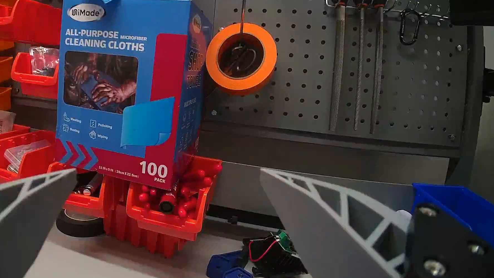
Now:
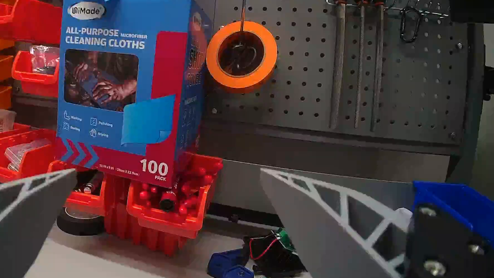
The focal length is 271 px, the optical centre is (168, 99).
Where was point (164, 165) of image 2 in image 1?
[163, 167]
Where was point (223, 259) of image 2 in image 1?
[222, 261]
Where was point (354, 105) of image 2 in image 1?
[353, 107]
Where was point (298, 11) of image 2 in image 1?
[298, 13]
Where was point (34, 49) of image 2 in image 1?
[34, 50]
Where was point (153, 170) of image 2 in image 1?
[152, 171]
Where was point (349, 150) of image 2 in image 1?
[348, 152]
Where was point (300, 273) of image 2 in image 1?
[299, 274]
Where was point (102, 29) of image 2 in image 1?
[102, 31]
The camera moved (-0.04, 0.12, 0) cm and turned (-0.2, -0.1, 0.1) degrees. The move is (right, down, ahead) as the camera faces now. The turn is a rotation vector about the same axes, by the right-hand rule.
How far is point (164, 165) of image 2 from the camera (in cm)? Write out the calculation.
Match in image 1: (163, 167)
Lens distortion: small
Without the rotation = (163, 167) rotated by (0.2, 0.1, -0.1) degrees = (164, 166)
Disparity in y = 166 - 165 = 1 px, too small to triangulate
Estimated depth ≈ 34.1 cm
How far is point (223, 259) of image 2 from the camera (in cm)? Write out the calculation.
Match in image 1: (222, 261)
Lens distortion: too large to triangulate
Estimated depth ≈ 40.3 cm
